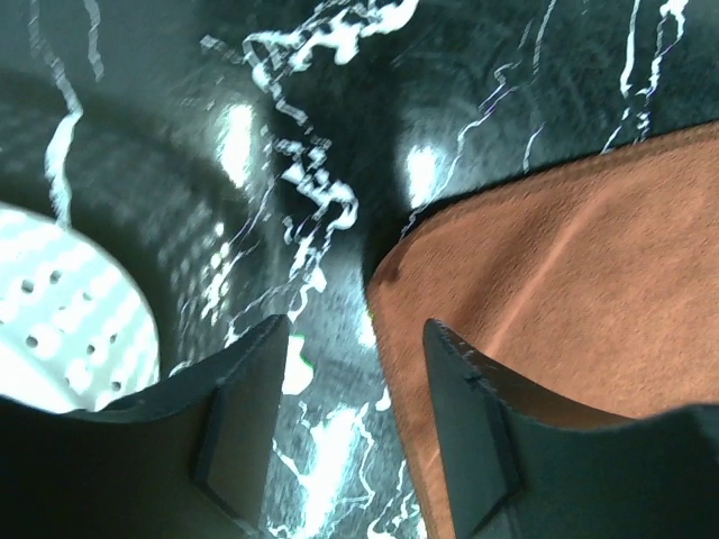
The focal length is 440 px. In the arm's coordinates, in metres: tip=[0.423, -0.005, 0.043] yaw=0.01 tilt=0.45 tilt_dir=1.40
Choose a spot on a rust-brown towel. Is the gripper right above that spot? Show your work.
Rust-brown towel: pixel (575, 272)
Where the gripper would land: (349, 288)
Error right in the image ≈ 0.093 m
Error up in the image ≈ 0.006 m
Image right, in the arm's axes = (cos(yaw), sin(yaw)) = (cos(0.01), sin(0.01)) = (1.000, 0.010)
Image up, in the arm's axes = (-sin(yaw), cos(yaw)) = (-0.010, 1.000)
Move = error right × image right + error up × image up = 0.093 × (1.000, 0.010) + 0.006 × (-0.010, 1.000) = (0.093, 0.007) m
New position = tip + move = (0.423, -0.005) + (0.093, 0.007) = (0.516, 0.002) m
Length of the move = √(0.093² + 0.007²) = 0.093 m
Lined up (within 0.02 m)? 0.093 ≥ 0.02, so no
